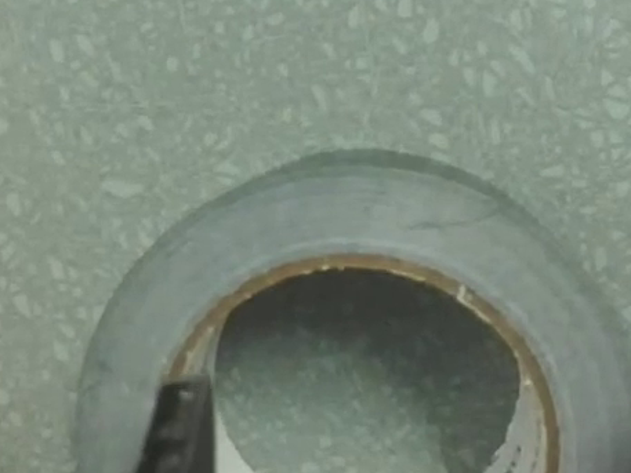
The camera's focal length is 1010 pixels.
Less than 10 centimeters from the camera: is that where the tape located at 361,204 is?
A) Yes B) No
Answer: B
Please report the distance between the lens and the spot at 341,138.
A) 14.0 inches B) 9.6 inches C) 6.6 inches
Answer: B
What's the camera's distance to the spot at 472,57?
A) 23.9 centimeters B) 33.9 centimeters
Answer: A
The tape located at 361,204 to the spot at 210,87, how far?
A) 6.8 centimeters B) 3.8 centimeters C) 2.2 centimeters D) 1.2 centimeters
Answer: A
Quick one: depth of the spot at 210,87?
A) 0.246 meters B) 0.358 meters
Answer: A
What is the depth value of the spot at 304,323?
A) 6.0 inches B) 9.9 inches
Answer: B
